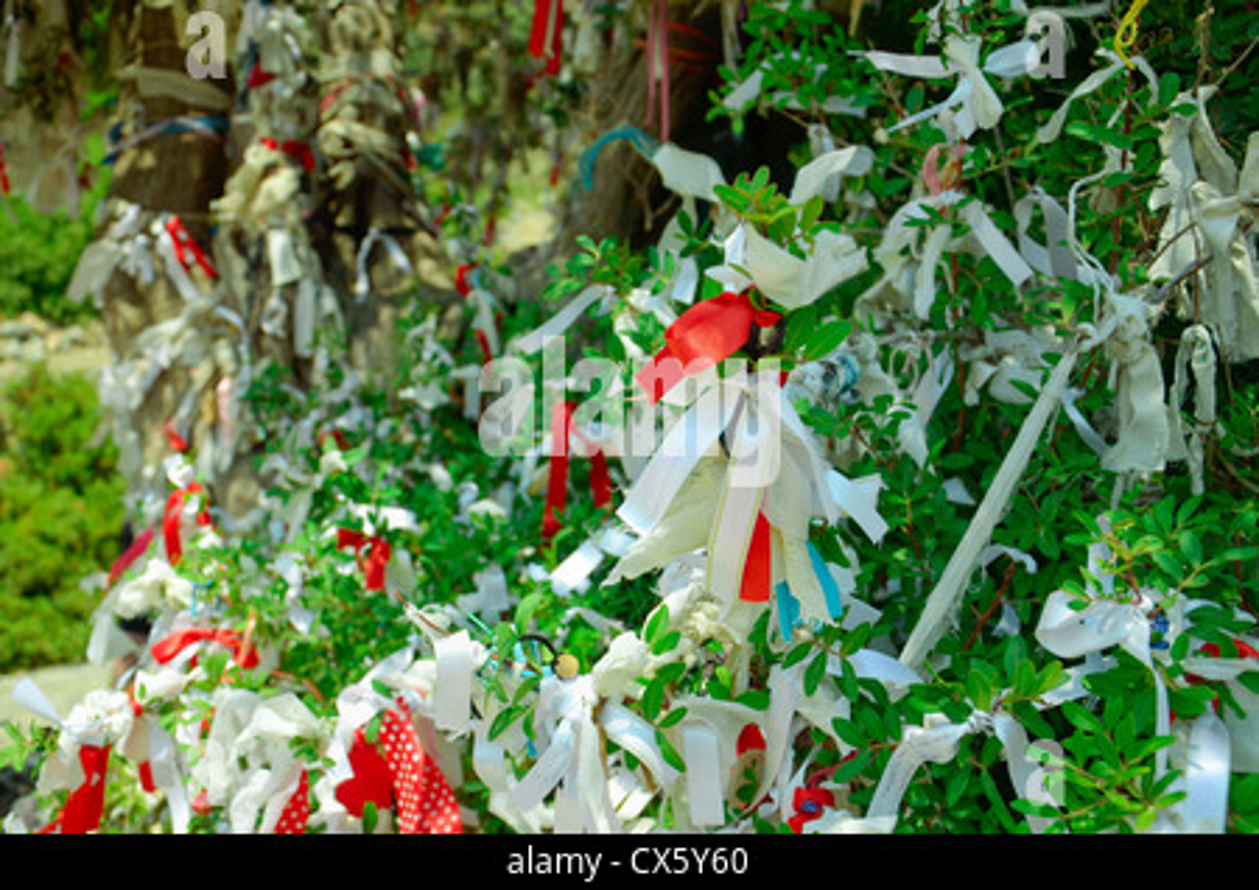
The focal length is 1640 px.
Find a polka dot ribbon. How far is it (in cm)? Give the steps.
Position in the image: (401, 779)
Edges: (359, 731), (449, 832)
Apparent size = sqrt((449 - 359)^2 + (832 - 731)^2) = 135 px
True size ≈ 11.7 cm
Depth = focal length * true size / apparent size = 1640 * 11.7 / 135 = 142.1 cm
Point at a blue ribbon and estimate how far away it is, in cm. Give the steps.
Position in the image: (166, 130)
Edges: (110, 144), (228, 121)
Apparent size = sqrt((228 - 110)^2 + (144 - 121)^2) = 120 px
True size ≈ 18.6 cm
Depth = focal length * true size / apparent size = 1640 * 18.6 / 120 = 254.2 cm
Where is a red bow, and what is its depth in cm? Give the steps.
Position in the image: (703, 340)
Edges: (639, 384), (754, 306)
Apparent size = sqrt((754 - 639)^2 + (384 - 306)^2) = 139 px
True size ≈ 9.7 cm
Depth = focal length * true size / apparent size = 1640 * 9.7 / 139 = 114.4 cm
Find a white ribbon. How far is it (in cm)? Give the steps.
Position in the image: (986, 519)
Edges: (907, 664), (1072, 351)
Apparent size = sqrt((1072 - 907)^2 + (664 - 351)^2) = 354 px
True size ≈ 25.8 cm
Depth = focal length * true size / apparent size = 1640 * 25.8 / 354 = 119.5 cm
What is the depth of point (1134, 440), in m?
1.22
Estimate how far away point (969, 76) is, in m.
1.30
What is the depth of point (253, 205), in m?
2.34
